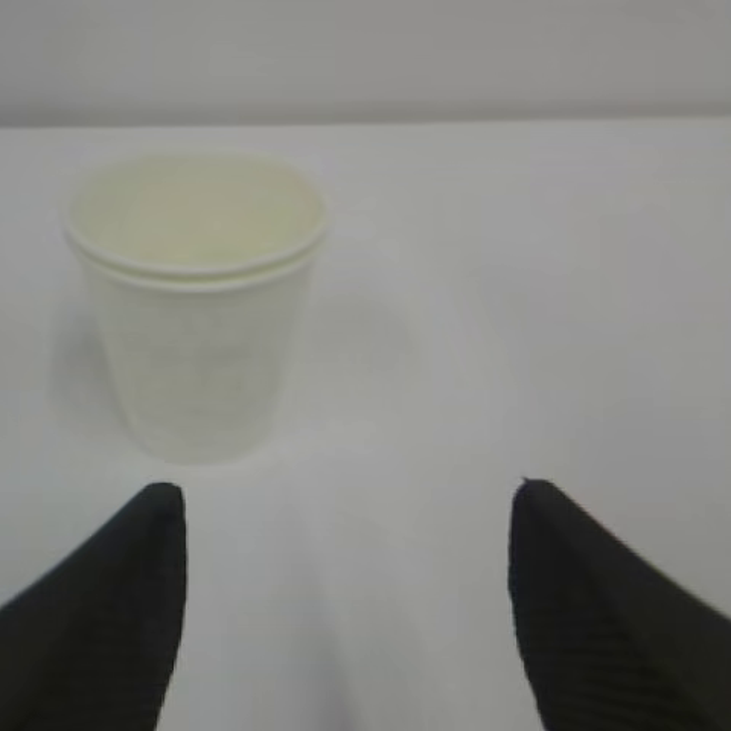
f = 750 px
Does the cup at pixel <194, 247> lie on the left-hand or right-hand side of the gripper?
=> The cup at pixel <194, 247>? left.
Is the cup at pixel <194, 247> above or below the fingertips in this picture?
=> In the picture, the cup at pixel <194, 247> is above the fingertips.
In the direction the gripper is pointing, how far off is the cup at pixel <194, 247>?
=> Looks like 14 cm.
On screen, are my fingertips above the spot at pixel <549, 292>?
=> No.
